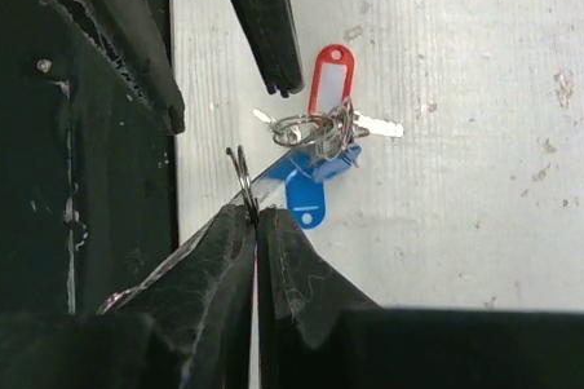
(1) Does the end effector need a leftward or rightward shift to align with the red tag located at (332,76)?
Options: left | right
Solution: right
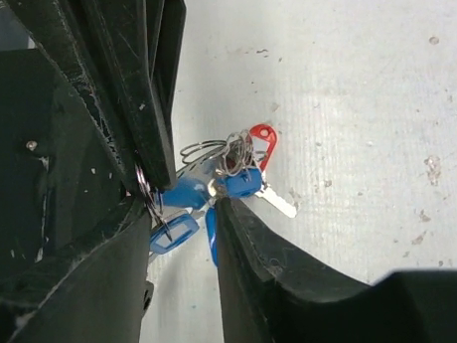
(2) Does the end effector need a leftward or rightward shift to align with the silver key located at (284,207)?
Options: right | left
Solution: right
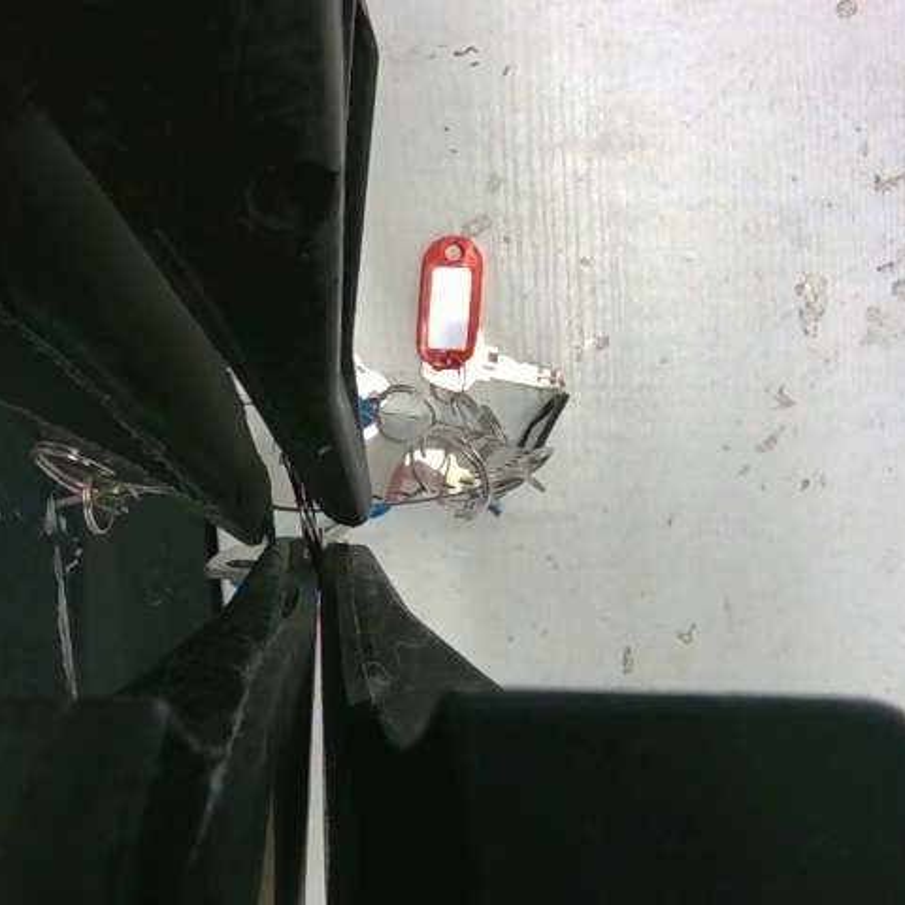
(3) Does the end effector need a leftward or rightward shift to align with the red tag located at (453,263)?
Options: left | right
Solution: right
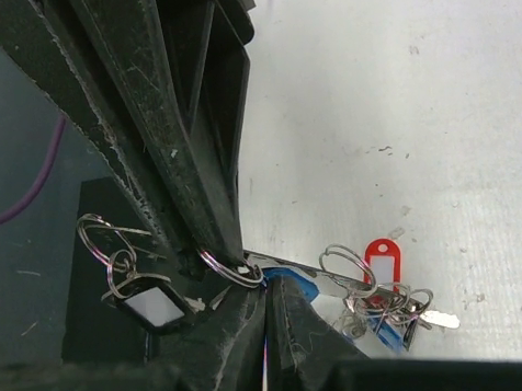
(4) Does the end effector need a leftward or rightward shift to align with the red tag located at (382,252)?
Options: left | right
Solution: right
